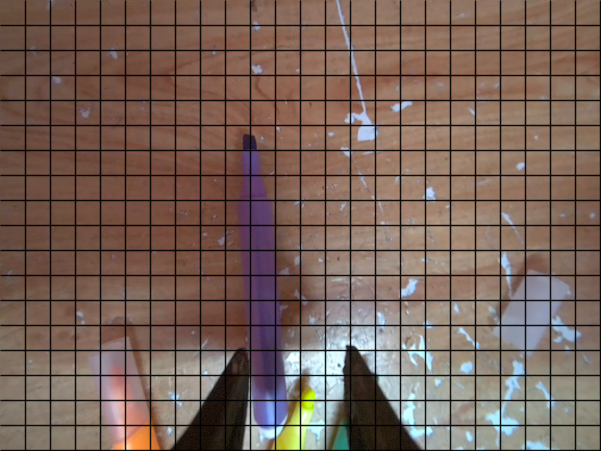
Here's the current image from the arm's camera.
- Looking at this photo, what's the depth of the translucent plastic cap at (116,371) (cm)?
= 11
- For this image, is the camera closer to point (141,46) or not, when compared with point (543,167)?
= yes
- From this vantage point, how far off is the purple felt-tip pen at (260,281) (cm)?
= 11
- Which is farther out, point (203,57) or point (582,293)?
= point (582,293)
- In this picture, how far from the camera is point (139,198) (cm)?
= 11
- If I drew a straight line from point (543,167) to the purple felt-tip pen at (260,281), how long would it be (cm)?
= 15
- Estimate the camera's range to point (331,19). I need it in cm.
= 12
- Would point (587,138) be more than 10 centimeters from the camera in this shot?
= yes
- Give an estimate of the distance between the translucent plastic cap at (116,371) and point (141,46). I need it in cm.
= 13
